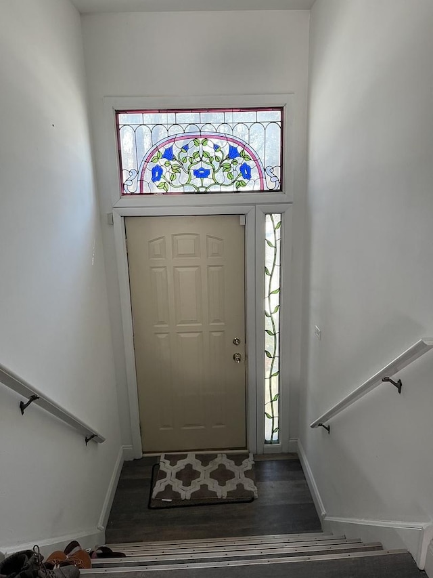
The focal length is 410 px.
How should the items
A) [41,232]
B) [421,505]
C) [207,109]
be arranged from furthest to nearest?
1. [207,109]
2. [41,232]
3. [421,505]

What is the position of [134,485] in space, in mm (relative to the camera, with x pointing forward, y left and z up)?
(3211, 652, -1555)

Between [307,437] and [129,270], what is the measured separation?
1.91 m

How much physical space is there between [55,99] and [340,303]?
1911 mm

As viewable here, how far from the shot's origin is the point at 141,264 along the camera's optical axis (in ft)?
10.2

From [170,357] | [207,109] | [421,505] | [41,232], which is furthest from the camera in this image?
[170,357]

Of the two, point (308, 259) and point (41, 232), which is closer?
point (41, 232)

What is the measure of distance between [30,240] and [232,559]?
1.74 m

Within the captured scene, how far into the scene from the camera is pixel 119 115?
111 inches

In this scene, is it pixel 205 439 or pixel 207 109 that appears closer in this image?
pixel 207 109

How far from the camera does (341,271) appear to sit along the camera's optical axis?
2.27 meters

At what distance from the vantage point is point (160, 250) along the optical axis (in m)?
3.10

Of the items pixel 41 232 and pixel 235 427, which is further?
pixel 235 427

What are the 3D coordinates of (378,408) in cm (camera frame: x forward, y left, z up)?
(184, -74, -54)

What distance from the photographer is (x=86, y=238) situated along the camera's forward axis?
262cm

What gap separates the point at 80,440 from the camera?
2.39 metres

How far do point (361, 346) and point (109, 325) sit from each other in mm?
1919

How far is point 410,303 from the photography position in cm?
151

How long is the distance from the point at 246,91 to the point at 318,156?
2.25 feet

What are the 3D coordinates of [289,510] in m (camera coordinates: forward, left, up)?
(2.93, -0.53, -1.60)

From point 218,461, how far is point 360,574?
6.62 ft

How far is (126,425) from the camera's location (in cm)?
342

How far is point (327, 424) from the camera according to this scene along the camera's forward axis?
8.65 feet
